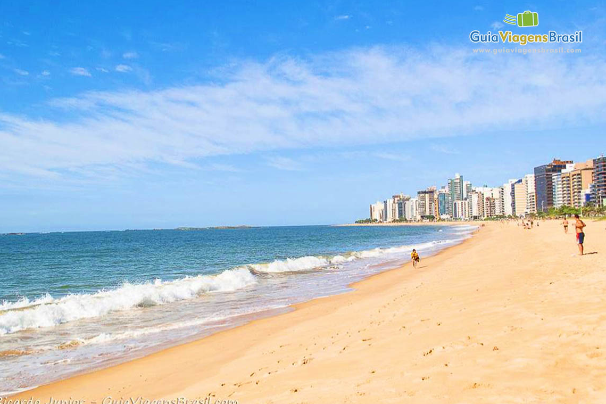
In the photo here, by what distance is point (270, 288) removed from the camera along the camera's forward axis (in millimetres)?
22862

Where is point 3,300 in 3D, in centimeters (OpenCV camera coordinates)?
(-1428, 470, 2053)

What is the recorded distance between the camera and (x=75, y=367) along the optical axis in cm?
970

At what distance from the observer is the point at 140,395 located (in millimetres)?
7525

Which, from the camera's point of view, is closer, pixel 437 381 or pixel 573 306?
pixel 437 381

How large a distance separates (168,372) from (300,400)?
4.26 metres

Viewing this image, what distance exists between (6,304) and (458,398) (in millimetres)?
20208

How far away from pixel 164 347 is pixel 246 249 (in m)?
50.8

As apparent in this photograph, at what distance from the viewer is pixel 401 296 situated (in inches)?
601

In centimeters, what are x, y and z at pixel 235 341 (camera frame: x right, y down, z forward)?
(-175, 362, 1123)

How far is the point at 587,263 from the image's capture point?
16.5 meters

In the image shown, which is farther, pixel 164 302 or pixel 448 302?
pixel 164 302

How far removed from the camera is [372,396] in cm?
535

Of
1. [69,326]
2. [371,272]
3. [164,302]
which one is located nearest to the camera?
[69,326]

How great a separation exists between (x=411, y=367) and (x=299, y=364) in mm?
2158

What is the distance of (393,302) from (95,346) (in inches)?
348

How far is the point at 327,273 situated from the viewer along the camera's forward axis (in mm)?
29226

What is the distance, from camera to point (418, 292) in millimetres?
15299

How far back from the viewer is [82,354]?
1079cm

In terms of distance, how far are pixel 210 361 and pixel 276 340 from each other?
6.05ft

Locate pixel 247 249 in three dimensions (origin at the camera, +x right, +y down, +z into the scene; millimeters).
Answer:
(-7873, 6756, 61612)

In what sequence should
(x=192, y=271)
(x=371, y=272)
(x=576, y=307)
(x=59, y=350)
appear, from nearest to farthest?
(x=576, y=307)
(x=59, y=350)
(x=371, y=272)
(x=192, y=271)

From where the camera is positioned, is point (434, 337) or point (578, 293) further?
point (578, 293)
